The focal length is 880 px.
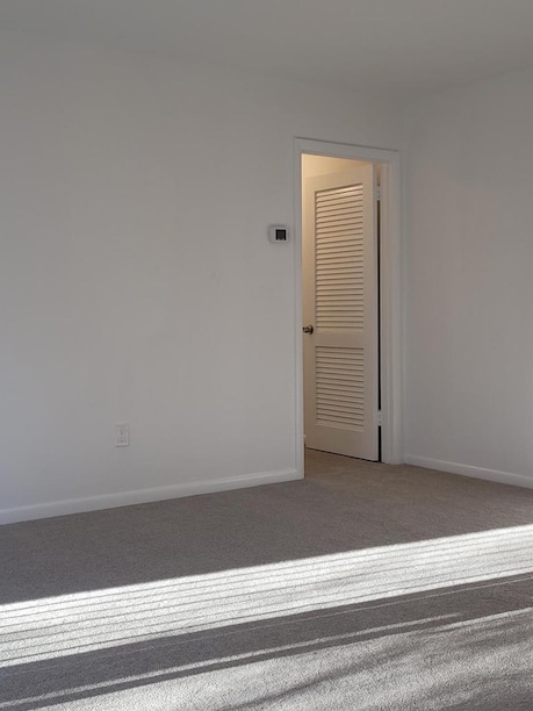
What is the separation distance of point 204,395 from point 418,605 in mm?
2254

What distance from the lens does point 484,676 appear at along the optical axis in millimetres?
2686

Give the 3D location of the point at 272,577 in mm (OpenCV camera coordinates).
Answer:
(23, 911, 3642)

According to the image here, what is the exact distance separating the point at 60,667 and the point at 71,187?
2719 millimetres

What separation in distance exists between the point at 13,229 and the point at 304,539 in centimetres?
216

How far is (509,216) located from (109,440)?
108 inches

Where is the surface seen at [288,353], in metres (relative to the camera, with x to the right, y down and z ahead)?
(0.14, -0.01, 5.57)

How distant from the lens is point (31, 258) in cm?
459

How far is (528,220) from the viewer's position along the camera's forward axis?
17.4ft

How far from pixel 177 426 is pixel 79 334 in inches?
32.0

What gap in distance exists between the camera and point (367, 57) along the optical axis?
5025 millimetres

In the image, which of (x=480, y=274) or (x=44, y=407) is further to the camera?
(x=480, y=274)

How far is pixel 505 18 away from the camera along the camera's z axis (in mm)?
4381

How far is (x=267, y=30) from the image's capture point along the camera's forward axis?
4.53 meters

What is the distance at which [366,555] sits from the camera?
3.96 metres

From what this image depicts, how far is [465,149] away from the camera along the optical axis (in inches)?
223

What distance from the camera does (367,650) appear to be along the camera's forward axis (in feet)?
9.46

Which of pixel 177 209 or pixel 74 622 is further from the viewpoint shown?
pixel 177 209

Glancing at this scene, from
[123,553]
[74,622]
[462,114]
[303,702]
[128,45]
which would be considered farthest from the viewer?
[462,114]

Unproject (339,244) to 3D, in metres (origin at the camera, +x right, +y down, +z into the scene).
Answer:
(0.53, -0.81, 6.43)

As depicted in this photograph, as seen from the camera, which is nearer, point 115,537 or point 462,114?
point 115,537

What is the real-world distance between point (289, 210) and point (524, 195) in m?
1.42

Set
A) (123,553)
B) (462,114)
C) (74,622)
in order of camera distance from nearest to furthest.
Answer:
(74,622)
(123,553)
(462,114)
